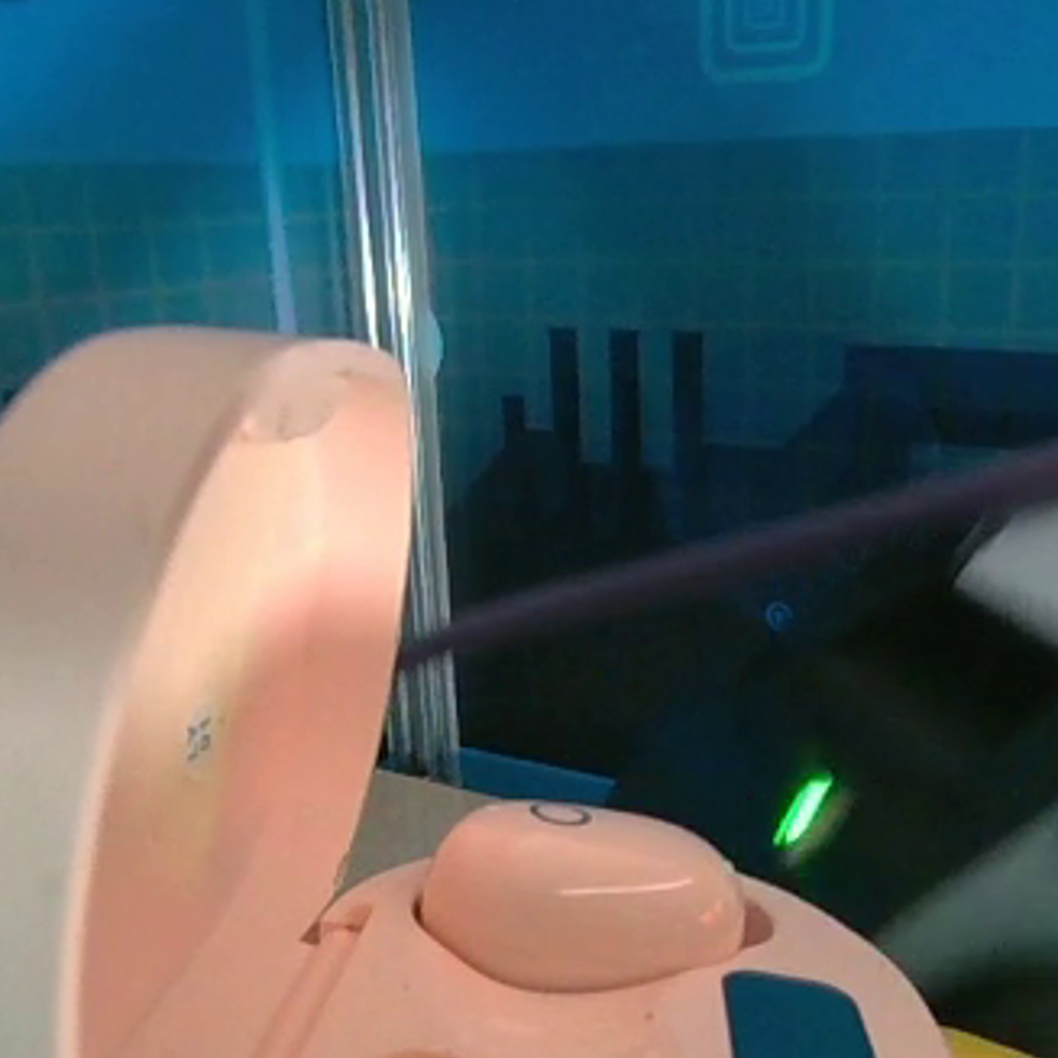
If the matte lid stays put, does the seated earbud need a nudge closer to the camera or farther from the camera to meet it?
[A] farther
[B] closer
=> [B]
Down or up in the picture: which way must the seated earbud go to end up at the matte lid?
[A] up
[B] down
=> [A]
To end up at the seated earbud, should the matte lid be nudged left or right?
[A] left
[B] right
=> [B]
